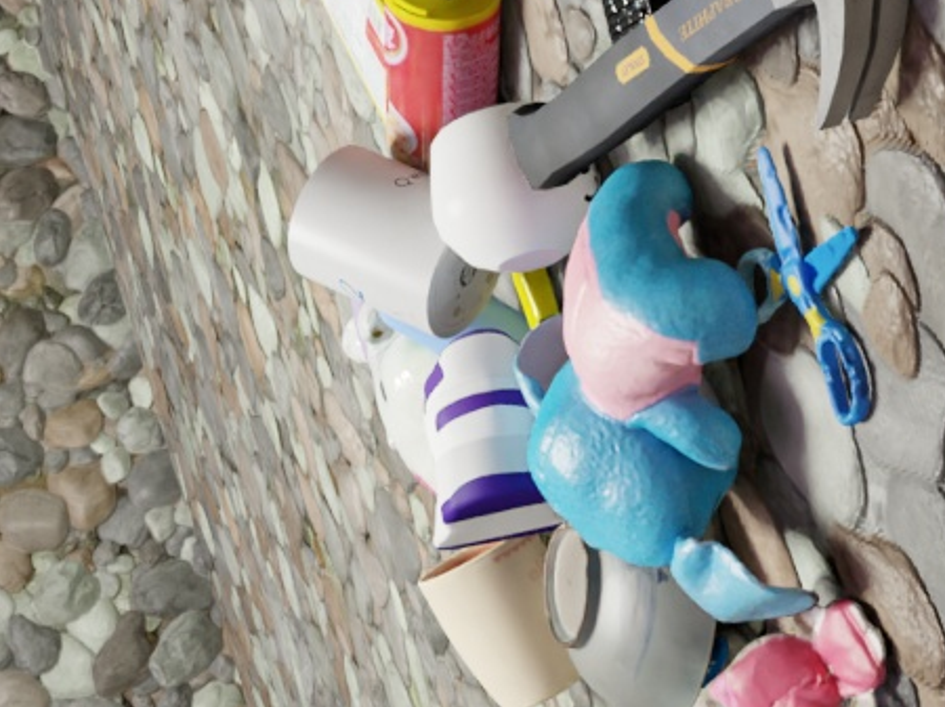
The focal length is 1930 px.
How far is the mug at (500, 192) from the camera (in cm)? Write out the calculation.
Edge pixels: (510, 104), (510, 273)
Real size across the line of sight: about 9.1 cm
Apparent size = 273 - 104 = 169 px
Distance from the camera = focal length * real size / apparent size = 1930 * 9.1 / 169 = 103.9 cm
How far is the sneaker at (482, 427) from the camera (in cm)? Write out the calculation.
Edge pixels: (457, 336), (500, 541)
Real size across the line of sight: about 12.2 cm
Apparent size = sqrt((500 - 457)^2 + (541 - 336)^2) = 209 px
Distance from the camera = focal length * real size / apparent size = 1930 * 12.2 / 209 = 112.7 cm
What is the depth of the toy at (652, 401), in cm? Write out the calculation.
Edge pixels: (652, 159), (719, 623)
Real size across the line of sight: about 22.3 cm
Apparent size = sqrt((719 - 652)^2 + (623 - 159)^2) = 469 px
Distance from the camera = focal length * real size / apparent size = 1930 * 22.3 / 469 = 91.8 cm
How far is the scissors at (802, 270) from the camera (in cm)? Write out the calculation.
Edge pixels: (760, 147), (855, 426)
Real size across the line of sight: about 12.8 cm
Apparent size = sqrt((855 - 760)^2 + (426 - 147)^2) = 295 px
Distance from the camera = focal length * real size / apparent size = 1930 * 12.8 / 295 = 83.7 cm
